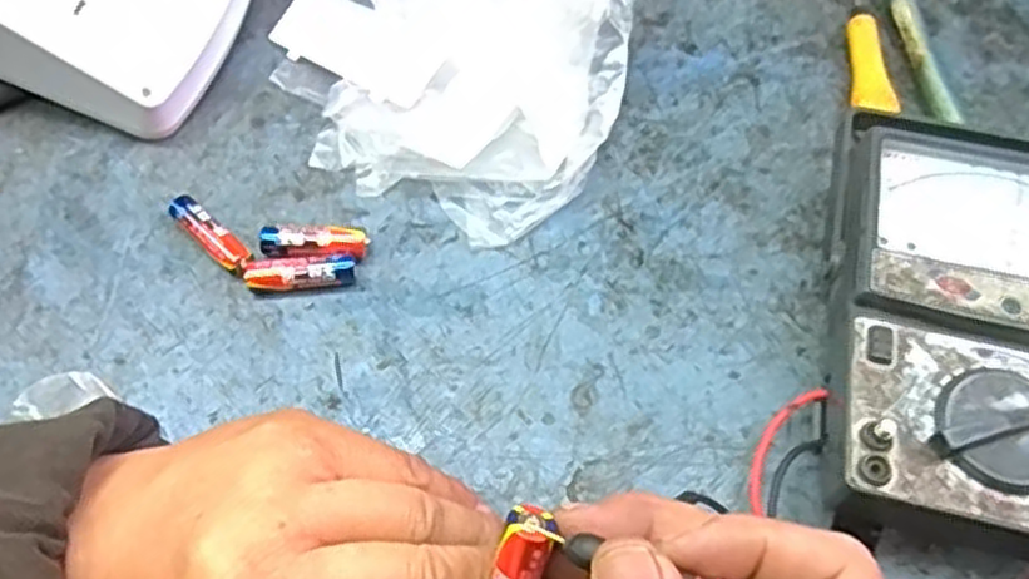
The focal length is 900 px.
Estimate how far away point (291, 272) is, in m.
0.397
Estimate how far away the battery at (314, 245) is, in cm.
40.9
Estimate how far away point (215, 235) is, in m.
0.406
